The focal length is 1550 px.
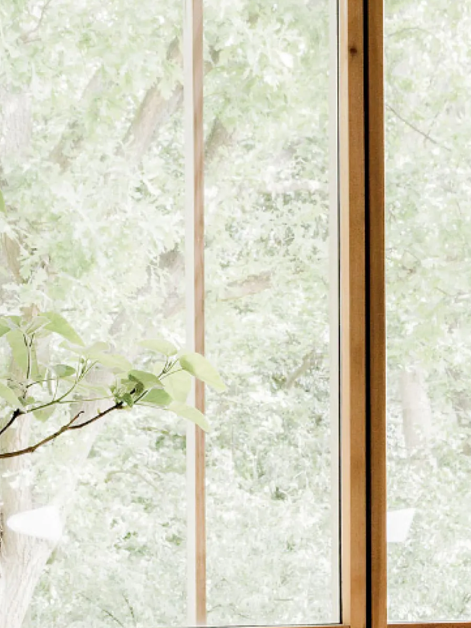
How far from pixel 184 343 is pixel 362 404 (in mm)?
521

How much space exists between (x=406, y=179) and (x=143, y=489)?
45.5 inches

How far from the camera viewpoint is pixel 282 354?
4.33 metres

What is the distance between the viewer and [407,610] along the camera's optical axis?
429cm

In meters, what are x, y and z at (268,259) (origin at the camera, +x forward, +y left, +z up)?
(4.35, -0.09, 0.15)

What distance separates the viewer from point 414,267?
442cm

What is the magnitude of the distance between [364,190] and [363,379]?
525 millimetres

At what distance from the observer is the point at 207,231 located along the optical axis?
4307mm

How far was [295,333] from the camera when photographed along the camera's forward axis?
4344 millimetres

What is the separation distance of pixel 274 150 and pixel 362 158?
0.25 metres

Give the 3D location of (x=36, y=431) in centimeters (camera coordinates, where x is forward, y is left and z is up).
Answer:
(418, 54, -32)

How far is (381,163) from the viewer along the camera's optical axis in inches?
172

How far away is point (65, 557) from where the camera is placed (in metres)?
4.13

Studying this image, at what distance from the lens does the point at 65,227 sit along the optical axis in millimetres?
4228

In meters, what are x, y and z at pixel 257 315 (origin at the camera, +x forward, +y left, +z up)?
(4.33, -0.06, 0.00)

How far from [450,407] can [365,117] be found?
2.77 feet

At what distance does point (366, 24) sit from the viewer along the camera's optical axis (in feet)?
14.4

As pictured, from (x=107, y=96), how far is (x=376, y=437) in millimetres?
1182
